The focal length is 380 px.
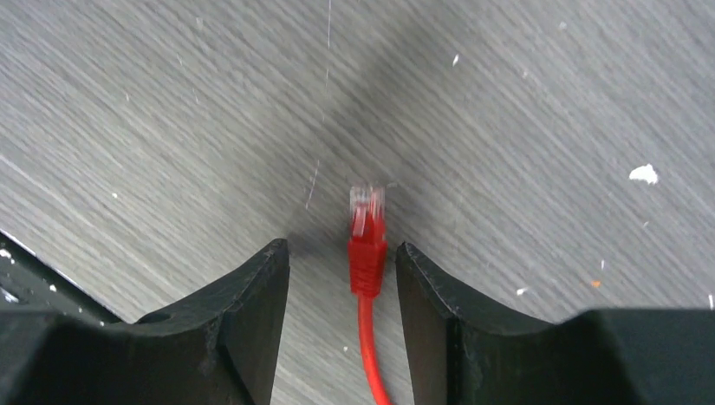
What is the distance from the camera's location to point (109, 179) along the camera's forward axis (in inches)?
5.72

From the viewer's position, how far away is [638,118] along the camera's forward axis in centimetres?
13.5

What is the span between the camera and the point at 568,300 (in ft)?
0.508

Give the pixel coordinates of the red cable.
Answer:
(368, 357)

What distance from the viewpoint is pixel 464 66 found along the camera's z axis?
132 millimetres

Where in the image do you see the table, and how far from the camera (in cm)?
(159,123), 13.9 cm

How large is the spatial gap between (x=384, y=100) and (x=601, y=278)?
11.3 centimetres

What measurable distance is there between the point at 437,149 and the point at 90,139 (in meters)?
0.133

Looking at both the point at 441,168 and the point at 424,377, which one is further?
the point at 441,168

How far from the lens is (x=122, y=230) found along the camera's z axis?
0.151 m

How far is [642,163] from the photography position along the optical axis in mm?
139

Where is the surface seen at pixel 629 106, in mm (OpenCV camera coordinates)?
(97, -34, 134)

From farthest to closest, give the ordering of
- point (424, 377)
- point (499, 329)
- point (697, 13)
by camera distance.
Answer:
point (697, 13) → point (424, 377) → point (499, 329)

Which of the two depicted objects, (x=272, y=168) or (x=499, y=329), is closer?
(x=499, y=329)

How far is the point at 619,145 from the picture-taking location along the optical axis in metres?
0.138

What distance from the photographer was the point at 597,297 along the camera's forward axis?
154 millimetres

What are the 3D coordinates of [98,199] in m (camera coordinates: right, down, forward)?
(-0.105, -0.001, 0.148)

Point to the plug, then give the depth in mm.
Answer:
[367, 227], 145 mm

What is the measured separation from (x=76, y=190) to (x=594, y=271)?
211 mm

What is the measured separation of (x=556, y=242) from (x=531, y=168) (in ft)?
0.105
